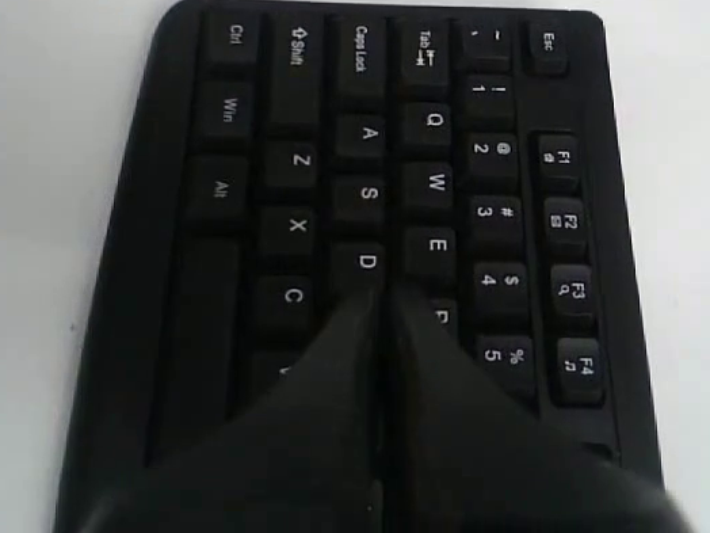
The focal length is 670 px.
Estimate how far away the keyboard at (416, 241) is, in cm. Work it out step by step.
Real size ≈ 14.3 cm
Endpoints: (101, 267), (626, 224)
Size in pixels = sqrt((626 - 101)^2 + (267 - 224)^2) = 527 px
Distance from the camera = focal length * real size / size in pixels = 670 * 14.3 / 527 = 18.2 cm
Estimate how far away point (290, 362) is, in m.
0.17
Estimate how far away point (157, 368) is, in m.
0.17
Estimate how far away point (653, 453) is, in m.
0.17
